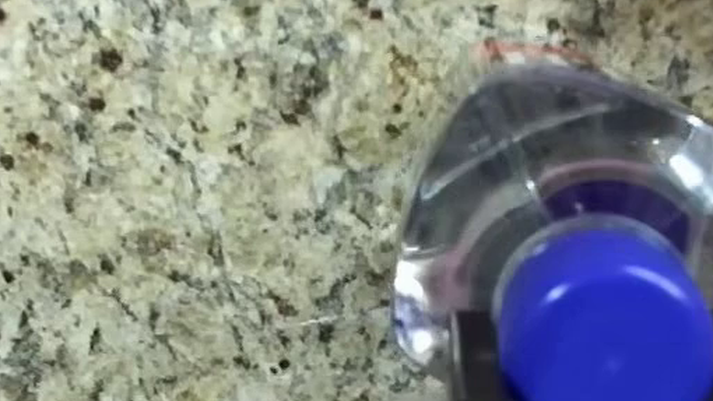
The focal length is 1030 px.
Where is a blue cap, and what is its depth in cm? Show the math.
Pixel: (608, 333)
Opposite edges: (510, 381), (702, 298)
Size in the image = sqrt((702 - 510)^2 + (381 - 298)^2) = 209 px
True size ≈ 2.8 cm
Distance = focal length * true size / size in the image = 1030 * 2.8 / 209 = 13.8 cm
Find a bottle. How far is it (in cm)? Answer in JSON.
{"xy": [585, 204], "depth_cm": 16.5}
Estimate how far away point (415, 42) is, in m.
0.309
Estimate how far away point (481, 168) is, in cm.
17.6
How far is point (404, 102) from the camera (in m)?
0.314
